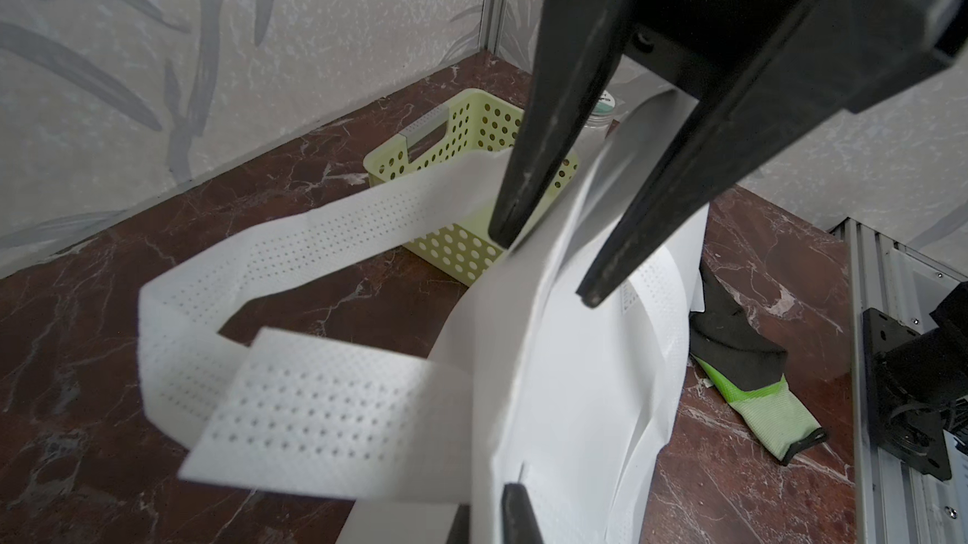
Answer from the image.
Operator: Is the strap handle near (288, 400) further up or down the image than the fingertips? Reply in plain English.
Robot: In the image, the strap handle near (288, 400) appears further up.
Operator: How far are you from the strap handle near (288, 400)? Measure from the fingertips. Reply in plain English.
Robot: The strap handle near (288, 400) sits 0.057 m from the gripper's fingertips.
